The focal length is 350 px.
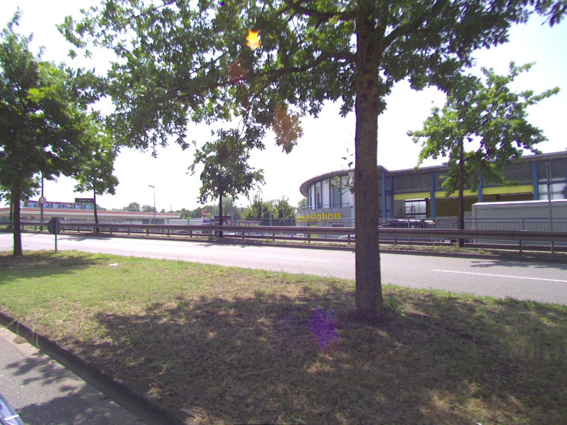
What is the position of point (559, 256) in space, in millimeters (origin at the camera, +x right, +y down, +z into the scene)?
(7933, 1251, 10703)

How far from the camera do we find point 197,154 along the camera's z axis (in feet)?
66.0

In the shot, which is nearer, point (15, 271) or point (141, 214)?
point (15, 271)

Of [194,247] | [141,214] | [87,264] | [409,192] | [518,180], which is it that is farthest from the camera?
[141,214]

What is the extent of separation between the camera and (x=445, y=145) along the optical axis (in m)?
14.5

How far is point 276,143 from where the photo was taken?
6.50 m

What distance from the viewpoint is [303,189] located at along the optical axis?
118 feet

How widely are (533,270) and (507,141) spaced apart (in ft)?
15.1

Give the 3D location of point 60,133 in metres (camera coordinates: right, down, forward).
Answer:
(-7.23, -2.49, 11.01)

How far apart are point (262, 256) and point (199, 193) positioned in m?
10.9

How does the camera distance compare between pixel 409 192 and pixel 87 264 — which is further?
pixel 409 192

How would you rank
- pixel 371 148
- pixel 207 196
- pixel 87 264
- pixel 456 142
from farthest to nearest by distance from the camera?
1. pixel 207 196
2. pixel 456 142
3. pixel 87 264
4. pixel 371 148

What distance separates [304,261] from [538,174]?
20.5 metres

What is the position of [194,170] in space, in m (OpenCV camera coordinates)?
(-5.04, -2.30, 19.74)

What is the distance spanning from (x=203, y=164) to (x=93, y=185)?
1033 cm

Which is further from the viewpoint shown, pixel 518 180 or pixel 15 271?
pixel 518 180

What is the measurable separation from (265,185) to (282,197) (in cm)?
3215

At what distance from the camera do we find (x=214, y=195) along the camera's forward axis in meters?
20.7

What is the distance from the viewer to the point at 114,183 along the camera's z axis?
88.0 ft

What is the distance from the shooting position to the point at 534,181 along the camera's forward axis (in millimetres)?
23838

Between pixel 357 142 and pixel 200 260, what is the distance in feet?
27.8

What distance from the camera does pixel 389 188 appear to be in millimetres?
32708

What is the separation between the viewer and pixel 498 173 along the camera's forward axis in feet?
43.9
